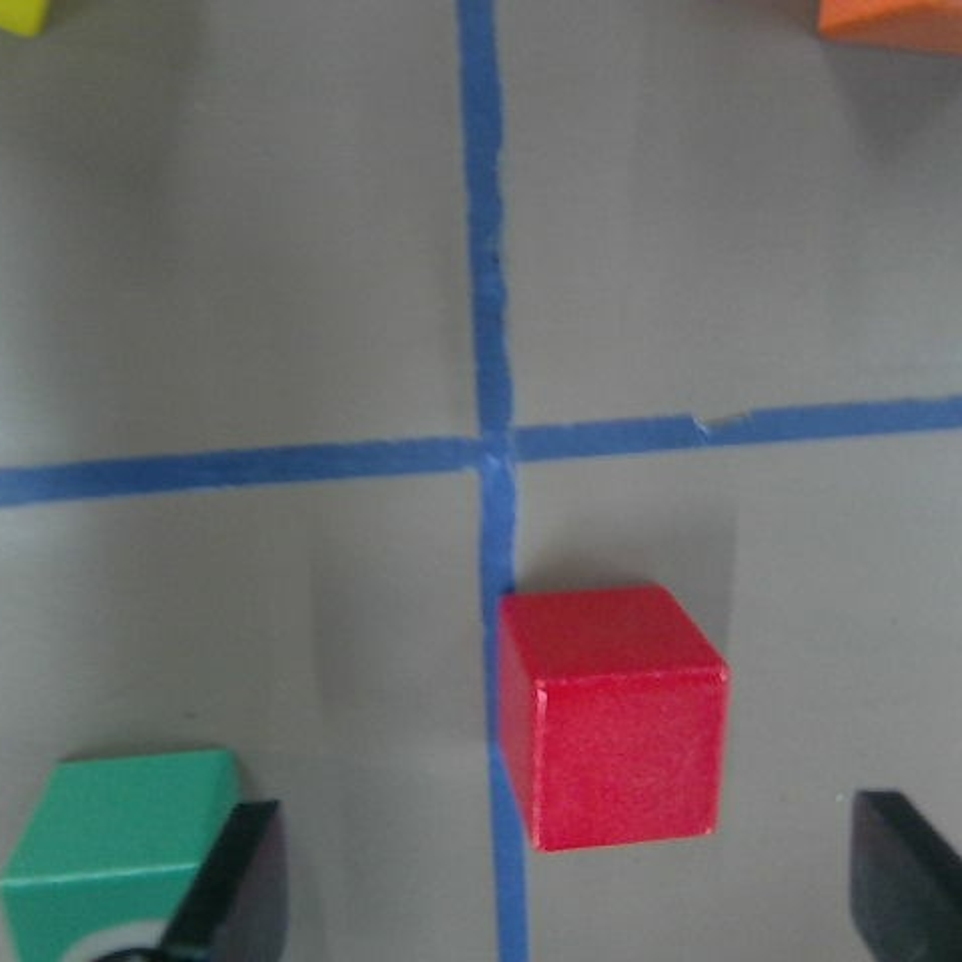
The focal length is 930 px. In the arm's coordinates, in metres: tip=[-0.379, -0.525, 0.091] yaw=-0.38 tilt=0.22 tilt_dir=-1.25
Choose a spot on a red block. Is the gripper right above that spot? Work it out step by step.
Red block: pixel (614, 686)
Going straight down, the gripper lands at: (482, 589)
Offset right in the picture ≈ 0.025 m
Offset up in the picture ≈ -0.007 m
Picture right, in the arm's axes = (cos(yaw), sin(yaw)) = (cos(-0.38), sin(-0.38)) = (0.929, -0.371)
Picture up, in the arm's axes = (-sin(yaw), cos(yaw)) = (0.371, 0.929)
Move = offset right × picture right + offset up × picture up = 0.025 × (0.929, -0.371) + (-0.007) × (0.371, 0.929) = (0.021, -0.016) m
Goal = tip + move = (-0.379, -0.525) + (0.021, -0.016) = (-0.358, -0.541) m
Length of the move = √(0.021² + (-0.016)²) = 0.026 m
Lined up (within 0.02 m)? 0.026 ≥ 0.02, so no
